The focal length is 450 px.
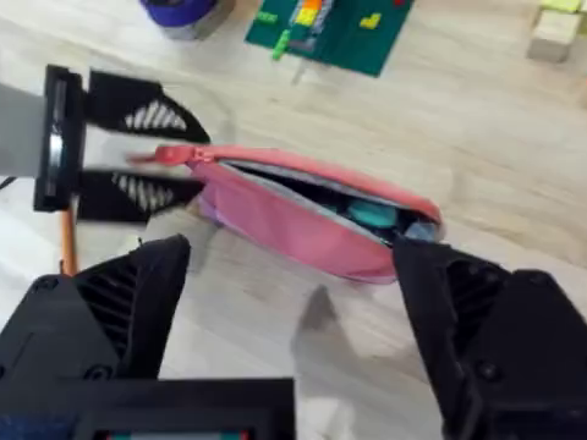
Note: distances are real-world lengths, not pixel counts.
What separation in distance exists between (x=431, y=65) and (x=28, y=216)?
470mm

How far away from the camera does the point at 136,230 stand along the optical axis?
0.471 meters

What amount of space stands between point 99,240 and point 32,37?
320mm

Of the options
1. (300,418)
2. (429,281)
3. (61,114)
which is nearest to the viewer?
(429,281)

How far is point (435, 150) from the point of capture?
415mm

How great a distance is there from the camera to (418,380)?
370 millimetres

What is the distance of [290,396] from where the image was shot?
99 mm

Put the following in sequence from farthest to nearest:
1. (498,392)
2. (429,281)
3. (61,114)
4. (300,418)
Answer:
(300,418)
(61,114)
(429,281)
(498,392)

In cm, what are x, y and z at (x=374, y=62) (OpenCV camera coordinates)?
(8.2, -15.9, 45.1)

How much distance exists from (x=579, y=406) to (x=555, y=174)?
337 millimetres

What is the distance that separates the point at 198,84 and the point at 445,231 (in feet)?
1.015

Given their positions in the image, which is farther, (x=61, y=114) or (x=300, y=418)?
(x=300, y=418)

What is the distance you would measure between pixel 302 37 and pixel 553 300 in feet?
1.151

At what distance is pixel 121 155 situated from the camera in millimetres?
502

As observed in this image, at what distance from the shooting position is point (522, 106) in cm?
40.6

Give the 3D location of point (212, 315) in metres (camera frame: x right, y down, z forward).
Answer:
(-0.078, 0.092, 0.427)

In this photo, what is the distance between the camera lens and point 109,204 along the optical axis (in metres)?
0.336

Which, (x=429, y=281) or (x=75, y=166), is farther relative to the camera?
(x=75, y=166)

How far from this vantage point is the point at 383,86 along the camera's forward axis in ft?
1.459

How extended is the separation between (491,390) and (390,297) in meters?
0.291

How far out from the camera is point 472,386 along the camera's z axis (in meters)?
0.107

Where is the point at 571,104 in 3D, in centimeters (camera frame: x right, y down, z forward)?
(24.5, -10.2, 39.6)

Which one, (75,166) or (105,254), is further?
(105,254)
